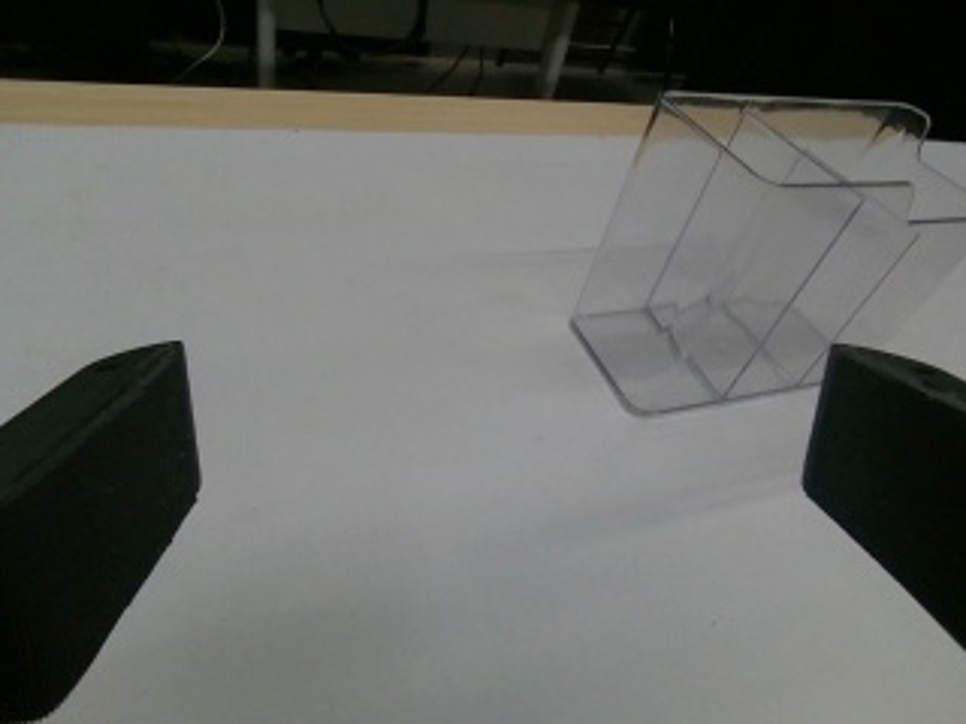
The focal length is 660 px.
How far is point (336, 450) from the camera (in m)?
0.22
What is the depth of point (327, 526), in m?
0.20
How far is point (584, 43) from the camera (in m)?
2.32
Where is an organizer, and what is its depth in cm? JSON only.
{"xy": [768, 254], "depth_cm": 23.2}
